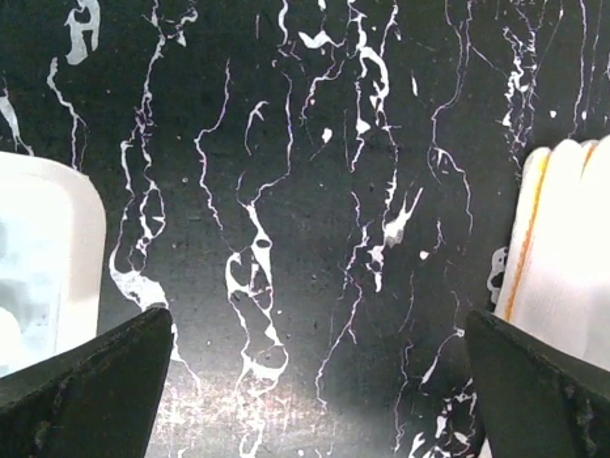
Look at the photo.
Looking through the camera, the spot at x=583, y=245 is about 32.7 cm away.
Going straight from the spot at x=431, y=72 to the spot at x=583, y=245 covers 15.2 cm.
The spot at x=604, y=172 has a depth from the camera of 32.1 cm.
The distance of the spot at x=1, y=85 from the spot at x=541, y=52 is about 29.2 cm.
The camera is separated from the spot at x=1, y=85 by 22.1 cm.
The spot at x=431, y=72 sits 29.0 cm from the camera.
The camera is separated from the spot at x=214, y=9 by 24.8 cm.
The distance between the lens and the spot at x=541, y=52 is 31.5 cm.
